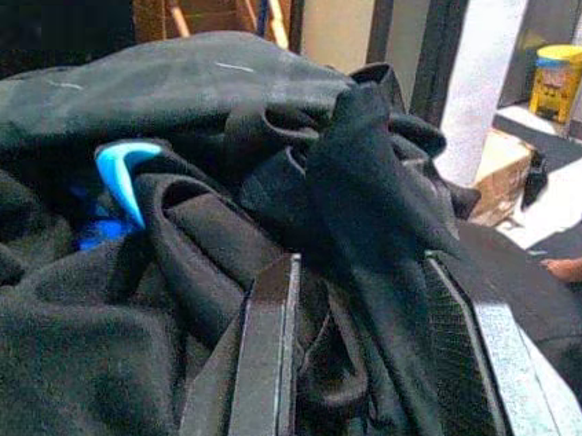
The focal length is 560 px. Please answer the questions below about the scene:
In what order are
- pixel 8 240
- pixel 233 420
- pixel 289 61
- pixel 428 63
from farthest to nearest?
pixel 428 63, pixel 289 61, pixel 8 240, pixel 233 420

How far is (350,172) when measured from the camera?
6.48 inches

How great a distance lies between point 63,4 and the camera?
36.0 cm

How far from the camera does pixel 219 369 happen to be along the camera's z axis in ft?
0.259

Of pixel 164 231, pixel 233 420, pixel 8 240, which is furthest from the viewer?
pixel 8 240

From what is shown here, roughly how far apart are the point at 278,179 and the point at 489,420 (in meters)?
0.125

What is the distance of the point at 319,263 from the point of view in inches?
7.14

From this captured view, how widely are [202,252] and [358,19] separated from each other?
849 mm

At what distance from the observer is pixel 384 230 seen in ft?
0.551

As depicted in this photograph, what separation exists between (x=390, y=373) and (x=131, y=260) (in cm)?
8.2

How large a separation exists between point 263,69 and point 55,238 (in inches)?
3.88

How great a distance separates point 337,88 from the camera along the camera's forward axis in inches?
8.13

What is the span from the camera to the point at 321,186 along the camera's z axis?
0.564ft

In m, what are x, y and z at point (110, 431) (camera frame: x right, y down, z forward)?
(-0.042, 0.049, 0.132)

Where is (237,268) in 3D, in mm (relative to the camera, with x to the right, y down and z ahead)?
(-15, 14, 158)

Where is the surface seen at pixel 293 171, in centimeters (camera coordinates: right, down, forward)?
(0.1, -1.5, 18.2)

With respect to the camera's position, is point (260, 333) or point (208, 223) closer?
point (260, 333)

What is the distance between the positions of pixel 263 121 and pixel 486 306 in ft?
0.389

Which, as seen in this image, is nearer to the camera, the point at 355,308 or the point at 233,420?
the point at 233,420

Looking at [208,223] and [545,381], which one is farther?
[208,223]

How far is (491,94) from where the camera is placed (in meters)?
1.091

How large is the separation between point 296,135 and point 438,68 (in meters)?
0.862

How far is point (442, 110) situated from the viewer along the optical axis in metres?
1.014
